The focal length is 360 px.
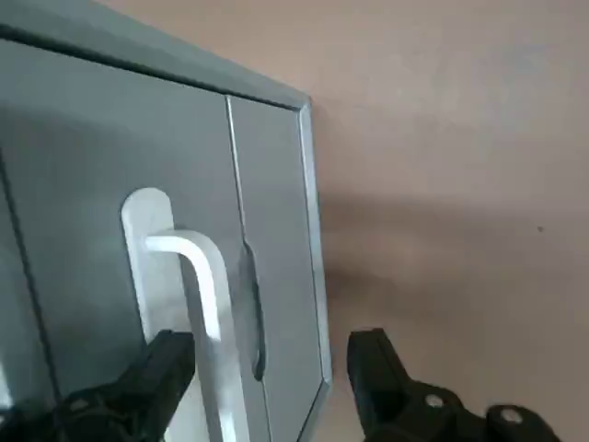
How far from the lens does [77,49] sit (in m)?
0.127

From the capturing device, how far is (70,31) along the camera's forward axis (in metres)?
0.120

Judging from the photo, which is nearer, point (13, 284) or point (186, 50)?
point (13, 284)

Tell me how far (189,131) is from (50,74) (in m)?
0.077

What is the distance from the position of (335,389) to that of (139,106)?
404 millimetres

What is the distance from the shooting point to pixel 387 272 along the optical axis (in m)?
0.392

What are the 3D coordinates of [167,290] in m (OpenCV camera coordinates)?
(-0.059, 0.030, 0.161)

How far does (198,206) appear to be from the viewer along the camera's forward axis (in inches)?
7.78

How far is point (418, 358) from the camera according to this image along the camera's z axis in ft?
1.316

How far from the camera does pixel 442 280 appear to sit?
375mm

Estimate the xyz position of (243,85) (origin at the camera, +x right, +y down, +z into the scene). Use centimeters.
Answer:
(-3.7, -9.6, 24.4)

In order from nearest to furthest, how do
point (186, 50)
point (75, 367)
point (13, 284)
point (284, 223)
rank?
point (13, 284) → point (75, 367) → point (186, 50) → point (284, 223)

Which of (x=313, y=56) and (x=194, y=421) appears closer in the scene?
(x=194, y=421)

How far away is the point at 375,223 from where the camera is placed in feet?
1.262

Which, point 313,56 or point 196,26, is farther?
point 196,26

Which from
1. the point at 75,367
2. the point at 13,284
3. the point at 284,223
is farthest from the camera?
the point at 284,223

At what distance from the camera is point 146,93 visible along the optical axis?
0.530 ft

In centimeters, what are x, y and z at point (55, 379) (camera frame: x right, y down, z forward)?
(-8.0, 5.1, 11.7)

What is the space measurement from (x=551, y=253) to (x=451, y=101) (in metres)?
0.174

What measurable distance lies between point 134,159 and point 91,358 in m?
0.081

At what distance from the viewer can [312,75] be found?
0.373 m

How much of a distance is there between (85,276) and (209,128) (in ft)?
0.375

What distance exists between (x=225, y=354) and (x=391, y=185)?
0.881 feet
